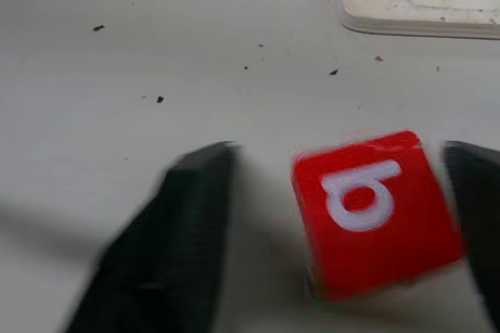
How broad is the red letter block @ (375, 216)?
a. 1.9in
b. 1.2in
-> b
